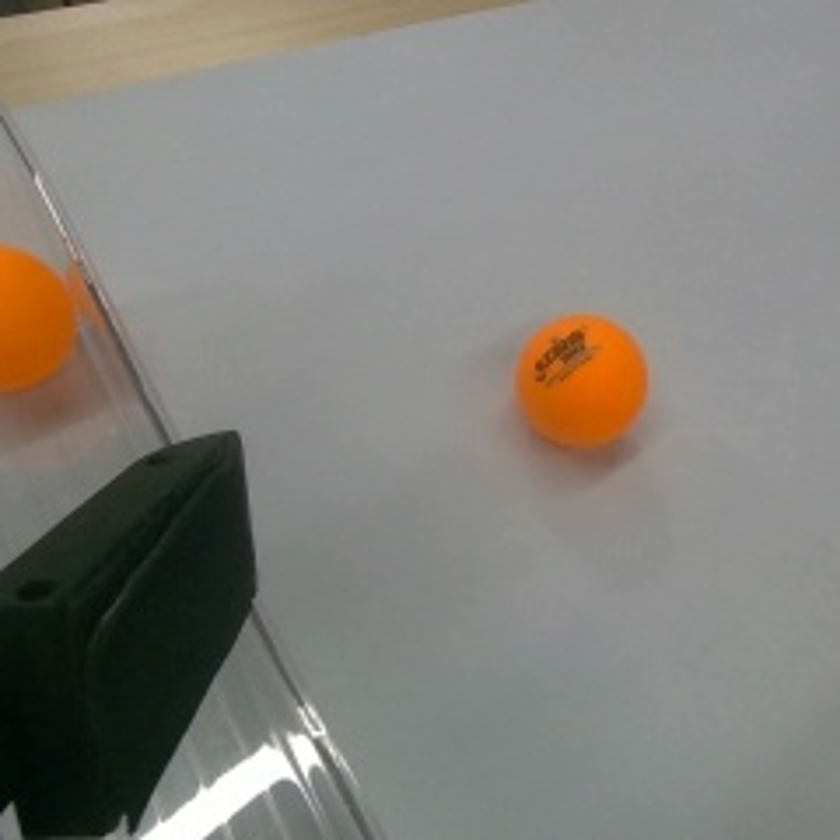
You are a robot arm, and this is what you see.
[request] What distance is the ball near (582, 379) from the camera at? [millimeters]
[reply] 216 millimeters
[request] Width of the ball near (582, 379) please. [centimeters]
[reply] 3.8 centimeters
